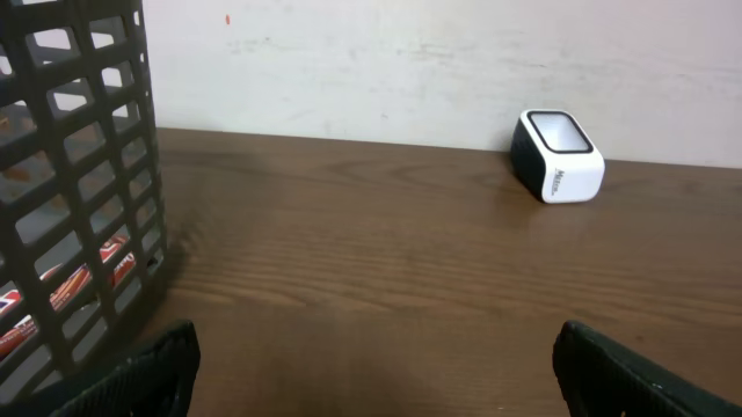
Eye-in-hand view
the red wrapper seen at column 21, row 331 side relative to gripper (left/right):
left
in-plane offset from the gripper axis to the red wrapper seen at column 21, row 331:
16.3 cm left, 5.5 cm down
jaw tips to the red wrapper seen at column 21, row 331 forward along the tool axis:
5.9 cm
